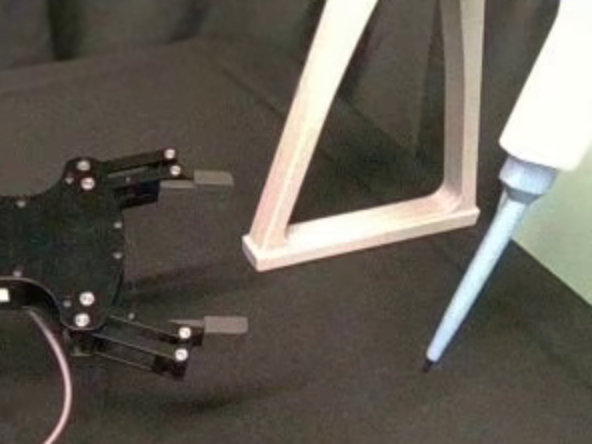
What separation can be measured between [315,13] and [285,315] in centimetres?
42.9

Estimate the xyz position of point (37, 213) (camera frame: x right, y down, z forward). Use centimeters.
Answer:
(-11.1, -0.4, 32.8)

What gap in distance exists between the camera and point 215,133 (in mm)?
650

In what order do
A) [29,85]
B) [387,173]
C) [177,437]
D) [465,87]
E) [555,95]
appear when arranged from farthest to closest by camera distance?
[29,85]
[387,173]
[465,87]
[177,437]
[555,95]

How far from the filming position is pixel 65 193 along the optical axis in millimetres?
339

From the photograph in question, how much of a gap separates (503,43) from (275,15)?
0.220m

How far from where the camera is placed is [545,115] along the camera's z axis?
29.5 centimetres

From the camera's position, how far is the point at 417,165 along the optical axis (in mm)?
622

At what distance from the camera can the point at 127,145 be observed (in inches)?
24.62

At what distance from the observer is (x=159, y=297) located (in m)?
0.474

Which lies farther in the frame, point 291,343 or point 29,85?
point 29,85

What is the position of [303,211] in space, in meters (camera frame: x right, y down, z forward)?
(0.003, -0.007, 0.565)

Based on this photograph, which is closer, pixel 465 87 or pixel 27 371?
pixel 27 371

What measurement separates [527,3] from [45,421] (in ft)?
2.003

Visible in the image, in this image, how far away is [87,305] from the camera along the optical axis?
0.309 metres

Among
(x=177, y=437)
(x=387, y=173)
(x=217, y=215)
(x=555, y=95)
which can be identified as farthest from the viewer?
(x=387, y=173)

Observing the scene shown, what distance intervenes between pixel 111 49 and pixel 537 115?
0.550 meters

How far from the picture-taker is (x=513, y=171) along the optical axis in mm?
312

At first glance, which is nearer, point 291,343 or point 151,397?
point 151,397

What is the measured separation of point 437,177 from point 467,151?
0.269 feet

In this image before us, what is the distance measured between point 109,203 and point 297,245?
0.191m

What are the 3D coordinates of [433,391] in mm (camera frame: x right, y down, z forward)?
(73, 92, 434)

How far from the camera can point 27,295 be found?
0.316 meters
